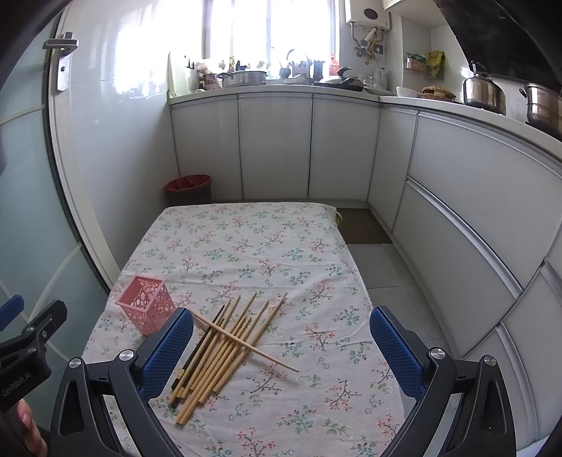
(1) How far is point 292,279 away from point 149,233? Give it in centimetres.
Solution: 48.4 cm
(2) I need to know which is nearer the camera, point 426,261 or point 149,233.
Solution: Point 149,233
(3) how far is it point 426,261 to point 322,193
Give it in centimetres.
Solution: 76.0 cm
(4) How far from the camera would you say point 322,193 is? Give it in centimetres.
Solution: 130.2 cm
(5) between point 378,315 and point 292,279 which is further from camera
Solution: Point 292,279
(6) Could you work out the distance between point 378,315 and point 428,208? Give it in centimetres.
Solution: 83.0 cm
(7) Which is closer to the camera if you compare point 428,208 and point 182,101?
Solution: Point 428,208
